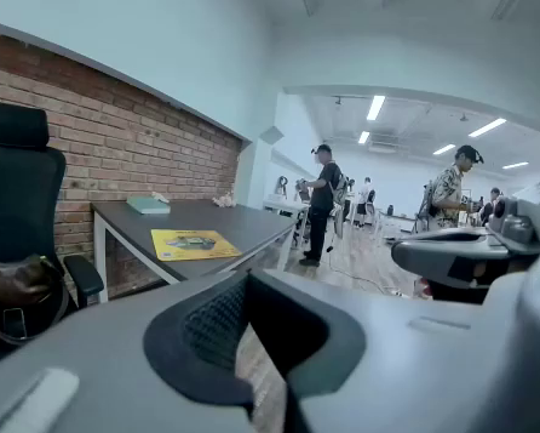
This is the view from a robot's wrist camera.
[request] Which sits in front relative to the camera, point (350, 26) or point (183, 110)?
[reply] Point (183, 110)
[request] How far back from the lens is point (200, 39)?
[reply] 0.849 m
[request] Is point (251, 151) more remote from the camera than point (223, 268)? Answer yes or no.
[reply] Yes
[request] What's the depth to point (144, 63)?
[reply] 0.612 m
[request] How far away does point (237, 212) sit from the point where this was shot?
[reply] 1.342 m
